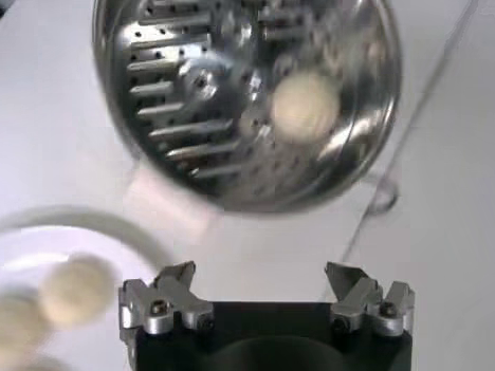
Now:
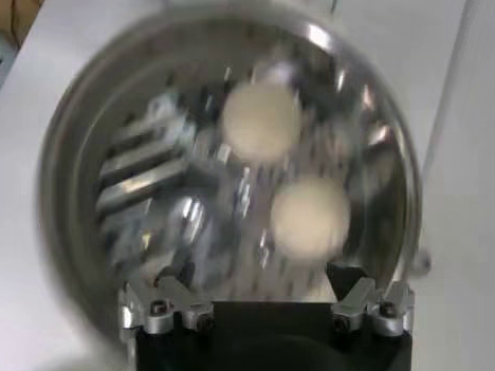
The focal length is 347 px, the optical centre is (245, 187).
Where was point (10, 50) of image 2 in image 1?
out of view
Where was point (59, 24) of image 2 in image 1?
out of view
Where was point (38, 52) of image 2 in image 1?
out of view
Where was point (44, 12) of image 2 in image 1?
out of view
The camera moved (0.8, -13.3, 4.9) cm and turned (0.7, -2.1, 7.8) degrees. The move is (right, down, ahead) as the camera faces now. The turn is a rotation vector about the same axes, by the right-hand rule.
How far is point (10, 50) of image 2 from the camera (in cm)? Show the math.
Match in image 1: out of view, so can't triangulate
Depth by eye ≈ 91.2 cm
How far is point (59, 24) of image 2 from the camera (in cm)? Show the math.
Match in image 1: out of view, so can't triangulate
Depth by eye ≈ 44.6 cm
